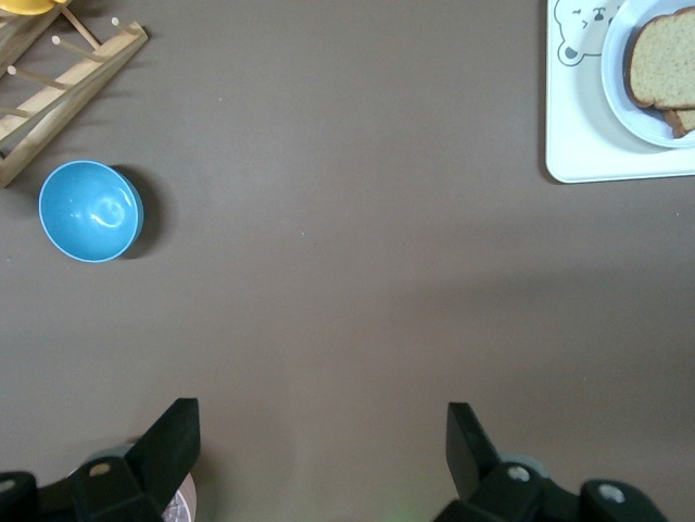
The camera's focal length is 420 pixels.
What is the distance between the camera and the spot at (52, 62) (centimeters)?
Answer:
57 centimeters.
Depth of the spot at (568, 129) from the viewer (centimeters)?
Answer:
57 centimeters.
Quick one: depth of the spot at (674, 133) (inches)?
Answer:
22 inches.
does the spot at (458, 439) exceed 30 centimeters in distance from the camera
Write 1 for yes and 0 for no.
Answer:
0
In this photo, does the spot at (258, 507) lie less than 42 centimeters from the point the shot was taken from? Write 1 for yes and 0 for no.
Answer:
0
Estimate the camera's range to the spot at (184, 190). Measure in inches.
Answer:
24 inches.
